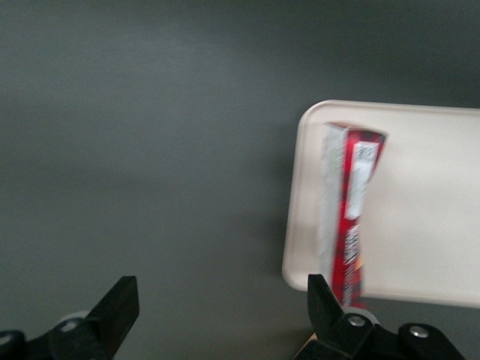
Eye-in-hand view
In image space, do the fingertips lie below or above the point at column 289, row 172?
In the picture, the fingertips are below the point at column 289, row 172.
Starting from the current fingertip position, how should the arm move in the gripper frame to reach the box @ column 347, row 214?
4.6 inches to the right, 0.1 inches up and 4.8 inches forward from the fingertips.
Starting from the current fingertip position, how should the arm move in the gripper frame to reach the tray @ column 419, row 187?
9.7 inches to the right, 0.5 inches up and 8.6 inches forward from the fingertips.
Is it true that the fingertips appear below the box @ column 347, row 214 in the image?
Yes.
